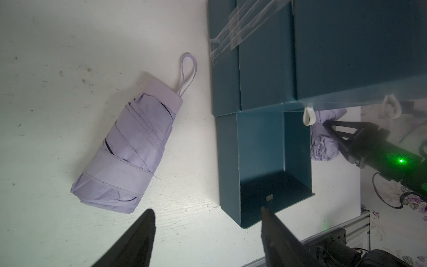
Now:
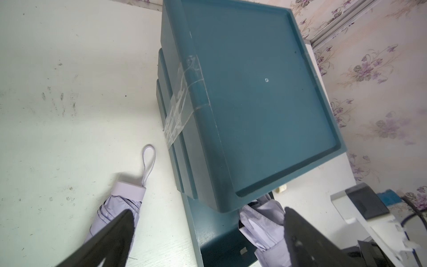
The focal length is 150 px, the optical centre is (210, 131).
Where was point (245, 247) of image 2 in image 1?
[271, 195]
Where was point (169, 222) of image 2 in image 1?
[198, 150]
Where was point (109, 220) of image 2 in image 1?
[141, 119]
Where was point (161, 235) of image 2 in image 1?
[188, 161]
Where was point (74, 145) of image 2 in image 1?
[97, 14]
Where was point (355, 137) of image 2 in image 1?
hidden
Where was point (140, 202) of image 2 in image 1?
[175, 114]
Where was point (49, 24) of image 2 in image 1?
out of view
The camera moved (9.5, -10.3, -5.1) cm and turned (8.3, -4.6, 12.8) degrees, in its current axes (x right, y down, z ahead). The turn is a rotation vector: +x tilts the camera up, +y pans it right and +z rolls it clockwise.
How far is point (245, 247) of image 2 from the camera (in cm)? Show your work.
In image 1: (271, 195)
Lens distortion: small, but non-square pixels can throw off triangulation
Depth by eye ≈ 31.8 cm
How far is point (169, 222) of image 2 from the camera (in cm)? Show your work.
In image 1: (198, 150)
Lens distortion: small, but non-square pixels can throw off triangulation
Depth by eye ≈ 30.3 cm
